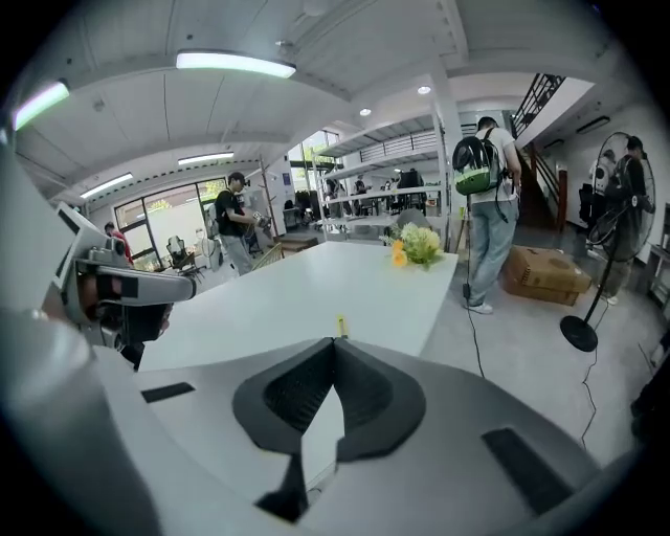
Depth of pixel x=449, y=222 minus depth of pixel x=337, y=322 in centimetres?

Roughly 141.4 centimetres

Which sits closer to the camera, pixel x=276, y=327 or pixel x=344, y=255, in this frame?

Pixel x=276, y=327

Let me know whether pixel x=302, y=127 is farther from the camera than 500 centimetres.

No

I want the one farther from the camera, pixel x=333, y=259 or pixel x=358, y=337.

Pixel x=333, y=259

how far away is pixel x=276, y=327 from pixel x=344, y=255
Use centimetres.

Roughly 37.4 centimetres

